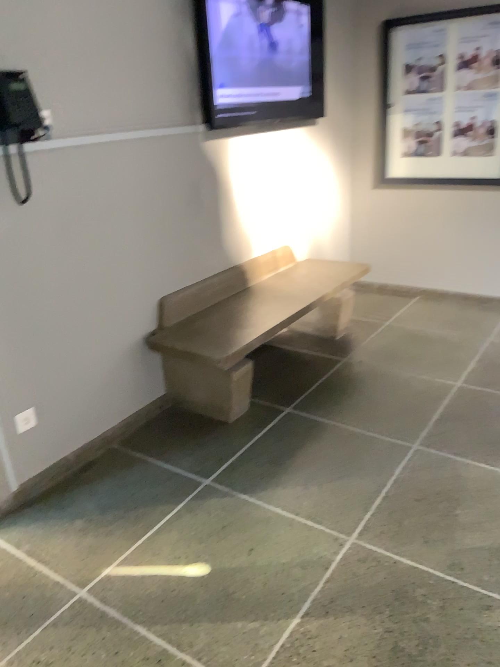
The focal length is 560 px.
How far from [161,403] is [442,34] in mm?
3067

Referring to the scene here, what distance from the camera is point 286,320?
117 inches

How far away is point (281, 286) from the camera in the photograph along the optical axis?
3445mm

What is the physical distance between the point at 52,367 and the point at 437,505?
171cm

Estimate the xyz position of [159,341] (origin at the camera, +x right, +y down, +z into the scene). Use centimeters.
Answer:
(-46, 5, 279)

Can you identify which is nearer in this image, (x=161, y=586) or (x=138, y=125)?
(x=161, y=586)

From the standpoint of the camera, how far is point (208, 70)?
2850 mm

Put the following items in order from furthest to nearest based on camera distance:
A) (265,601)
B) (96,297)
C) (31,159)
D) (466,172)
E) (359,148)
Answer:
1. (359,148)
2. (466,172)
3. (96,297)
4. (31,159)
5. (265,601)

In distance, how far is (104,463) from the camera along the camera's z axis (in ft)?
8.59

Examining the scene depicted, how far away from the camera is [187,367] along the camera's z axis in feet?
9.22

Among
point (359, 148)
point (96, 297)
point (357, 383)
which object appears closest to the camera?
point (96, 297)

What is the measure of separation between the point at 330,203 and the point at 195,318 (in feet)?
6.11

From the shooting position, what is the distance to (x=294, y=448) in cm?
263

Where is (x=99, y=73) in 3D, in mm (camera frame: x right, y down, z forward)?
(-649, -1104, 2381)

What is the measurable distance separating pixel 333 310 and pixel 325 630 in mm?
2331

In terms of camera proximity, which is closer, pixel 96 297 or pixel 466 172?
pixel 96 297

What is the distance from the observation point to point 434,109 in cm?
395

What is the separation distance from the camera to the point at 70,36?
2.24 metres

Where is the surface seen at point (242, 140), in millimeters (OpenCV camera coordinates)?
(-52, -1127, 3295)

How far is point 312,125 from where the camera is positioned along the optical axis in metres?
3.95

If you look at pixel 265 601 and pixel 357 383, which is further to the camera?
pixel 357 383

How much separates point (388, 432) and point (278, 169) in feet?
6.23

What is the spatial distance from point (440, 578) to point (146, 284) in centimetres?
186
